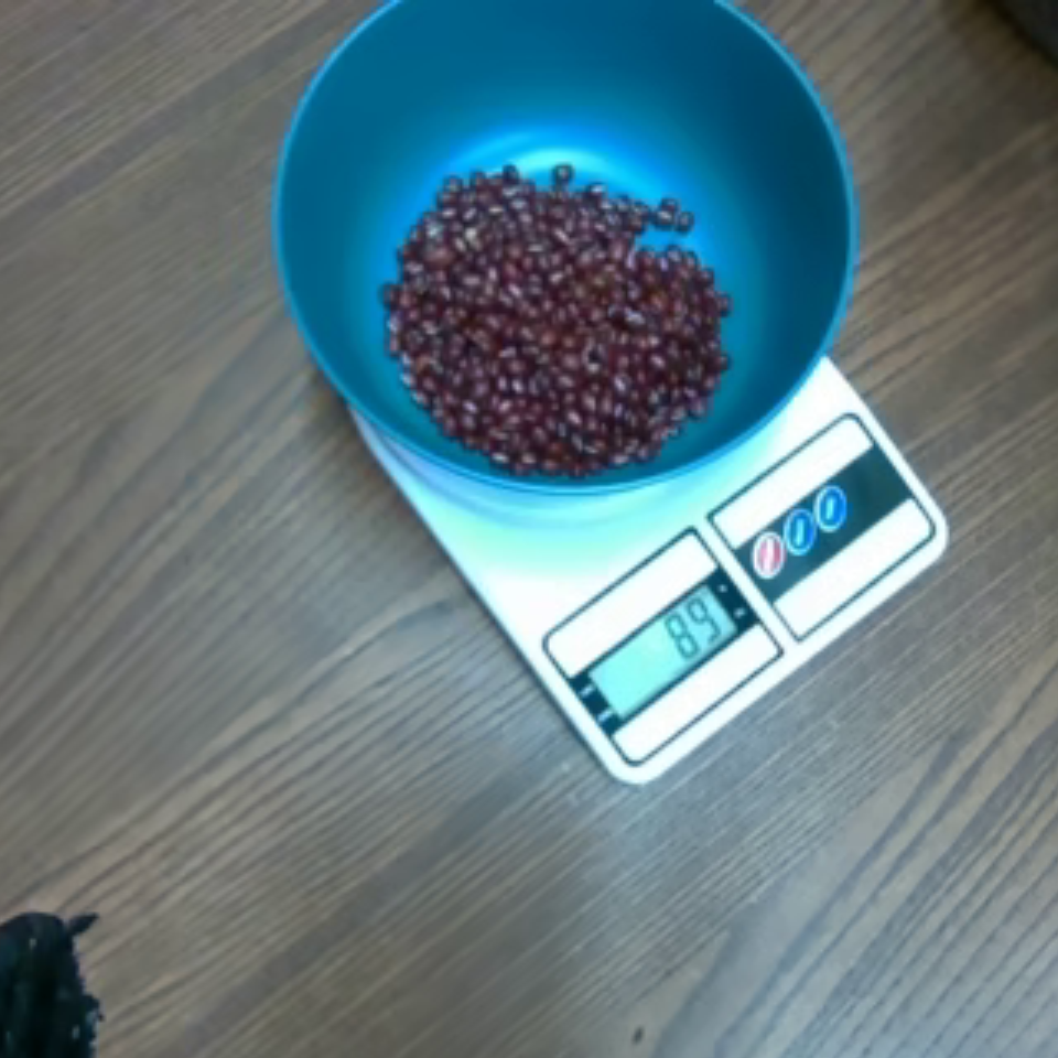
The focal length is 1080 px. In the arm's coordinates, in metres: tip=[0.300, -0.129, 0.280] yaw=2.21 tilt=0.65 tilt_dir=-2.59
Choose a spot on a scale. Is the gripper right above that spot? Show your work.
Scale: at (669, 590)
Going straight down, the gripper lands at: (555, 847)
Offset right in the picture ≈ 0.038 m
Offset up in the picture ≈ 0.089 m
Picture right, in the arm's axes = (cos(yaw), sin(yaw)) = (cos(2.21), sin(2.21)) = (-0.597, 0.803)
Picture up, in the arm's axes = (-sin(yaw), cos(yaw)) = (-0.803, -0.597)
Move = offset right × picture right + offset up × picture up = 0.038 × (-0.597, 0.803) + 0.089 × (-0.803, -0.597) = (-0.094, -0.023) m
New position = tip + move = (0.300, -0.129) + (-0.094, -0.023) = (0.206, -0.152) m
Distance to move = √((-0.094)² + (-0.023)²) = 0.097 m
Lined up (within 0.02 m)? 0.097 ≥ 0.02, so no
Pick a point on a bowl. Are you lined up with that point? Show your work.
Bowl: at (643, 87)
Going straight down, the gripper lands at: (555, 847)
Offset right in the picture ≈ 0.023 m
Offset up in the picture ≈ 0.249 m
Picture right, in the arm's axes = (cos(yaw), sin(yaw)) = (cos(2.21), sin(2.21)) = (-0.597, 0.803)
Picture up, in the arm's axes = (-sin(yaw), cos(yaw)) = (-0.803, -0.597)
Move = offset right × picture right + offset up × picture up = 0.023 × (-0.597, 0.803) + 0.249 × (-0.803, -0.597) = (-0.214, -0.130) m
New position = tip + move = (0.300, -0.129) + (-0.214, -0.130) = (0.086, -0.259) m
Distance to move = √((-0.214)² + (-0.130)²) = 0.250 m
Lined up (within 0.02 m)? 0.250 ≥ 0.02, so no
